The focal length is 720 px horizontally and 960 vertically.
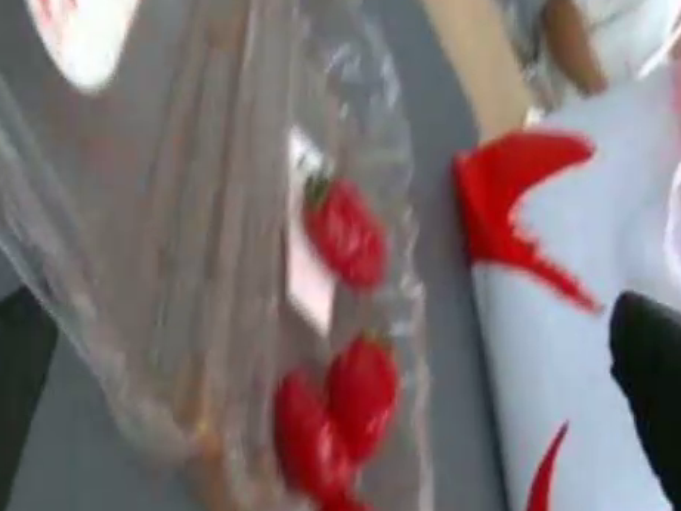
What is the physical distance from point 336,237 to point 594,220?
0.198 metres

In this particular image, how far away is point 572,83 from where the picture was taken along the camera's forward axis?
6.400 ft

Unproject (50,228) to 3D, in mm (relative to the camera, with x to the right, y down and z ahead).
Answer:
(-66, -5, 159)

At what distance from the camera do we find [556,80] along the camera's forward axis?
1961 mm

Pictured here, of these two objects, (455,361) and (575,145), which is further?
(575,145)

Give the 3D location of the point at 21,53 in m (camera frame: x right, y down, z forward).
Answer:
(-0.075, -0.036, 0.165)

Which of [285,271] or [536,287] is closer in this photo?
[285,271]

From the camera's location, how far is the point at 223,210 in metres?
0.220

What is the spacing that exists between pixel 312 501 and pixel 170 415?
49mm

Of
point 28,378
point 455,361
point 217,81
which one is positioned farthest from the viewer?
point 455,361

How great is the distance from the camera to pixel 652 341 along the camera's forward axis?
12.0 centimetres

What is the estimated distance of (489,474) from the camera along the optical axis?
0.373m

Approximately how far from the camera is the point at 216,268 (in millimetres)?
209

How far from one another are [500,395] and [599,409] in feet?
0.195

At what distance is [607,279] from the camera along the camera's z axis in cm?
38.1

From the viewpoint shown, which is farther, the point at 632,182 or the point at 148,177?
the point at 632,182

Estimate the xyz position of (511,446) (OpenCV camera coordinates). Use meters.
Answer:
(0.088, 0.074, 0.376)

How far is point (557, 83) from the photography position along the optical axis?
195.7 centimetres

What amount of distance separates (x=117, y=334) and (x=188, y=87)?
76 millimetres

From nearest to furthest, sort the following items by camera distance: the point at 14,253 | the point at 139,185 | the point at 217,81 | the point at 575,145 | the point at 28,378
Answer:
the point at 28,378
the point at 14,253
the point at 139,185
the point at 217,81
the point at 575,145

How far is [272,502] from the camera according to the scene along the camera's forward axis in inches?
7.69

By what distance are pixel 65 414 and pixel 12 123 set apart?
0.051 m

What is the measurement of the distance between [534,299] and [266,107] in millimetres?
207
